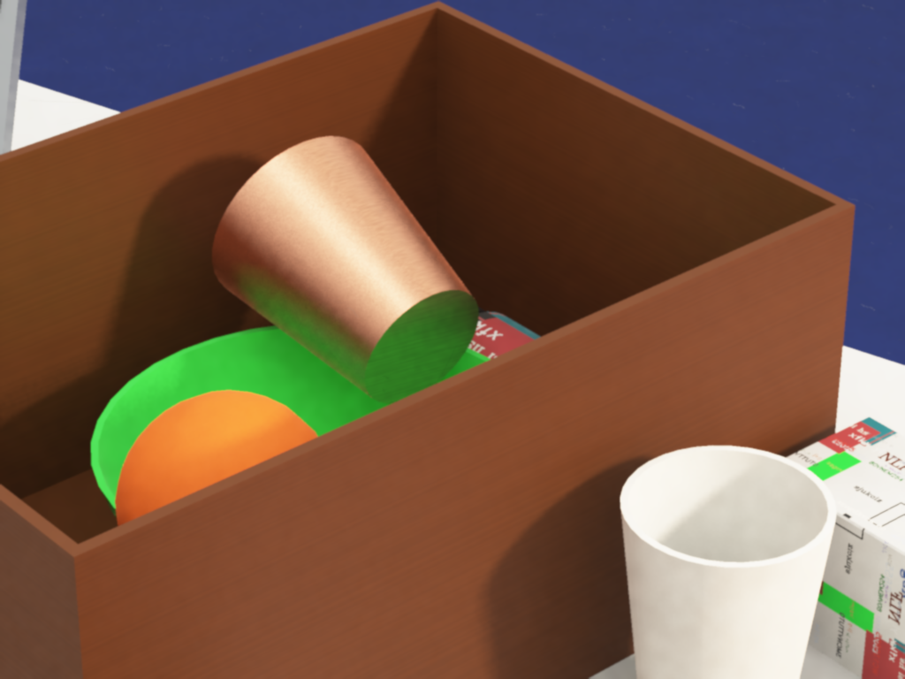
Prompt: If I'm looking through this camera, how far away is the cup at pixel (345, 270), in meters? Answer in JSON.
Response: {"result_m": 1.21}

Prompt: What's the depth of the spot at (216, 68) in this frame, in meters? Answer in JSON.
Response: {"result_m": 3.20}

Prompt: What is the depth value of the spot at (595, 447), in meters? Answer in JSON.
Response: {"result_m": 1.12}

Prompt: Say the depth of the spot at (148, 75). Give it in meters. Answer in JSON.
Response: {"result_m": 3.19}

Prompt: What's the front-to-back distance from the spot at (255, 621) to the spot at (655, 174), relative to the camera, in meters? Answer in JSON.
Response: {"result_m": 0.22}

